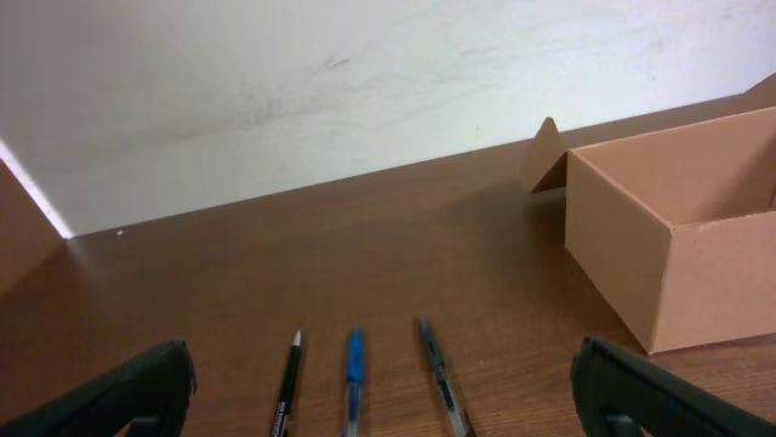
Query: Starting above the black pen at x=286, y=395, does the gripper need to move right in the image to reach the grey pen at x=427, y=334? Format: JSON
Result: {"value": "yes"}
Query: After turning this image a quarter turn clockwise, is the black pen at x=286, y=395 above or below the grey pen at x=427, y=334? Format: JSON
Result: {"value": "above"}
